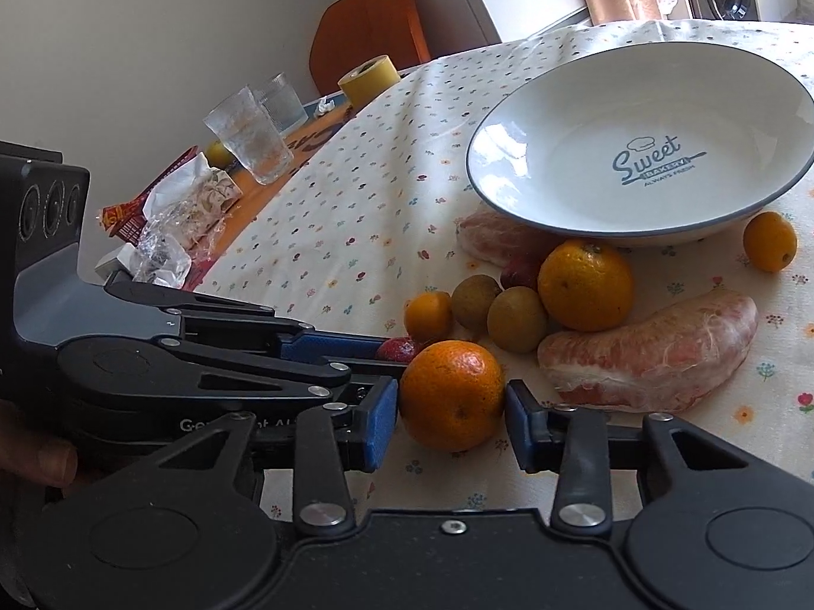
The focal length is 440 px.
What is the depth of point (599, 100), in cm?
28.0
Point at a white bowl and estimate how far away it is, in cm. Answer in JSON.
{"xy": [646, 143], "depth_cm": 24.1}
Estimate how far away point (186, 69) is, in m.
1.02
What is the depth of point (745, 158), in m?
0.19
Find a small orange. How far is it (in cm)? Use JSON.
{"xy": [452, 386], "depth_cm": 13.0}
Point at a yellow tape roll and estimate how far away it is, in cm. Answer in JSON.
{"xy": [376, 76], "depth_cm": 53.4}
